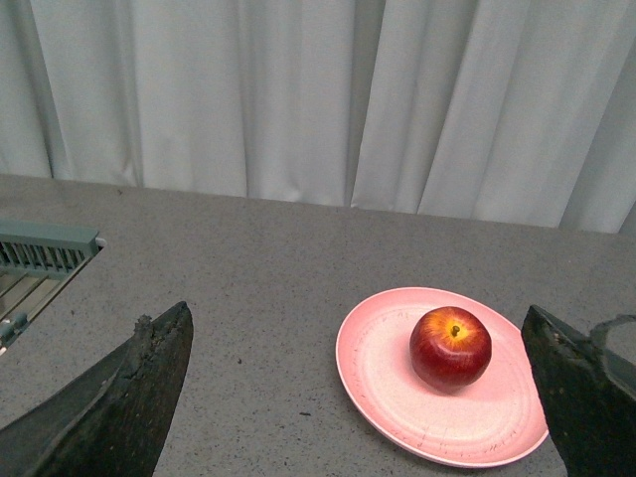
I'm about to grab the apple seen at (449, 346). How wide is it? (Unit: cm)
About 7.7 centimetres across.

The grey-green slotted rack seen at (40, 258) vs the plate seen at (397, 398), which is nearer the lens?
The closer one is the plate.

